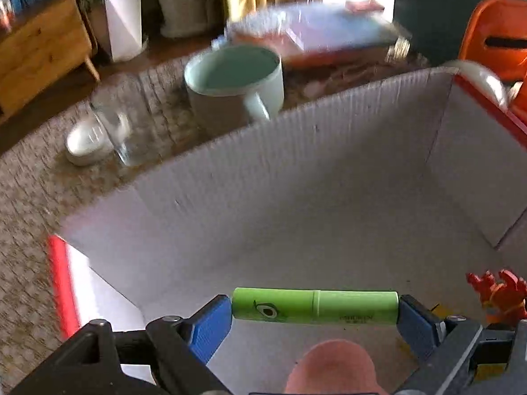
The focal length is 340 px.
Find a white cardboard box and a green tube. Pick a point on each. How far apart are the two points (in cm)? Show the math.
White cardboard box: pixel (405, 184), depth ≈ 28.2 cm
Green tube: pixel (303, 306), depth ≈ 14.5 cm
Gap in the image plane ≈ 10.9 cm
Depth gap = 28.2 − 14.5 = 13.7 cm
Straight-line distance = √(gap in the image plane² + depth gap²) = √(10.9² + 13.7²) = 17.5 cm
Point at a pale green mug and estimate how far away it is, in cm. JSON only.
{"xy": [239, 71], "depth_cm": 28.5}
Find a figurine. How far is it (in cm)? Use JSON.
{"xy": [501, 301], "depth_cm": 15.0}
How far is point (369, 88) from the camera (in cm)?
18.7
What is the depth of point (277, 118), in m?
0.170
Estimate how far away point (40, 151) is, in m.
0.318
